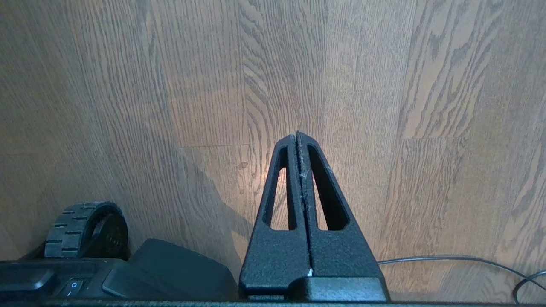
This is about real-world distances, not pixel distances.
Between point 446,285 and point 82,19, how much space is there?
33.24 inches

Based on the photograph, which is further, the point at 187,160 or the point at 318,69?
the point at 187,160

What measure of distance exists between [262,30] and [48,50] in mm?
325

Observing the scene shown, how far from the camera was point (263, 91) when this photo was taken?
43.4 cm

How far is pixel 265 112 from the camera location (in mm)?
448

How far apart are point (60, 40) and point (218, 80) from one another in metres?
0.24

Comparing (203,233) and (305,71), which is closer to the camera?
(305,71)

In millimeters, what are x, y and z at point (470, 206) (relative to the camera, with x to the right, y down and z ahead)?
(378, 95, 520)

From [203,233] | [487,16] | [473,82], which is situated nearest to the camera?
[487,16]

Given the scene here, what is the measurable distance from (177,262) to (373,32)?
19.68 inches

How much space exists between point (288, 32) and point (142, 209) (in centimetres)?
41.7

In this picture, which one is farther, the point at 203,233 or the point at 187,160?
the point at 203,233

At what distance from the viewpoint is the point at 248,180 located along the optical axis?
0.50 metres

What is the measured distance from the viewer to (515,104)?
0.44m

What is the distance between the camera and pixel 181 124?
0.46 metres

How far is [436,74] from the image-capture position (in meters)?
0.42

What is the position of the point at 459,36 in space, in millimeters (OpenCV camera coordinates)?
(274, -177, 398)

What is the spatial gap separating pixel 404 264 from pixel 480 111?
1.095 feet

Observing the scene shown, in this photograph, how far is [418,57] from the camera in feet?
1.34

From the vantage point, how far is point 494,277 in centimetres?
59.5

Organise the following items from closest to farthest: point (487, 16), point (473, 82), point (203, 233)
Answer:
point (487, 16)
point (473, 82)
point (203, 233)

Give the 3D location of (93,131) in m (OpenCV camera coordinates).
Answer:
(-0.307, -0.042, 0.466)

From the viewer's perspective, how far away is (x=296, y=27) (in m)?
0.40
